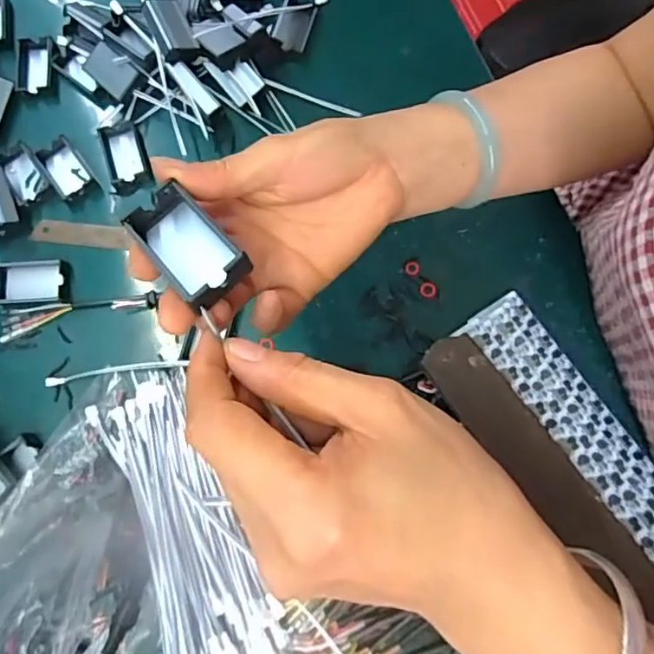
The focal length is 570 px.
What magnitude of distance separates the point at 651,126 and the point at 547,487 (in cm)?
21.6

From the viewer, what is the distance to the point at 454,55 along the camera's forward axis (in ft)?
1.474

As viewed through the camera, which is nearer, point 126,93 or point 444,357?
point 444,357

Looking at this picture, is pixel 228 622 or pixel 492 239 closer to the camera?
pixel 228 622

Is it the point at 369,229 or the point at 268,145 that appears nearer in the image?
the point at 268,145

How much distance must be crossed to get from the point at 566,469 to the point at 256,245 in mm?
218

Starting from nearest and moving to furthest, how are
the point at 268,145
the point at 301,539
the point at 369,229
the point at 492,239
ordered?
the point at 301,539 → the point at 268,145 → the point at 369,229 → the point at 492,239

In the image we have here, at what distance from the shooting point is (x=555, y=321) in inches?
16.62

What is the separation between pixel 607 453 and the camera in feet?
1.285

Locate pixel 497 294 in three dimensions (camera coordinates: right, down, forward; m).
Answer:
(0.116, -0.028, 0.424)

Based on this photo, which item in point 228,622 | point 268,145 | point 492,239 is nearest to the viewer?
point 268,145

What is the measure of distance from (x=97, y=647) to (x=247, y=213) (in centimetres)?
28.8

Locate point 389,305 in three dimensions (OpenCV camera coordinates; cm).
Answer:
(4.2, -2.0, 42.3)

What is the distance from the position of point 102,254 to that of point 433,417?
12.17 inches

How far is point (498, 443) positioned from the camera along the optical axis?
360 mm

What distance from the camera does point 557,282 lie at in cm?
42.5

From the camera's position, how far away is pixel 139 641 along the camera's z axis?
1.270ft

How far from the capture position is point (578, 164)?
1.174 ft

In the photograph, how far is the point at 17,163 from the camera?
427 mm

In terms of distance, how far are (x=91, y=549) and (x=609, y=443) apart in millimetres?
318

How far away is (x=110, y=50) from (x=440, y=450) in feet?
1.288

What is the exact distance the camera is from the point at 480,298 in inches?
16.67

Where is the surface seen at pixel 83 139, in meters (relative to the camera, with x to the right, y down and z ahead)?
(-0.200, -0.154, 0.429)
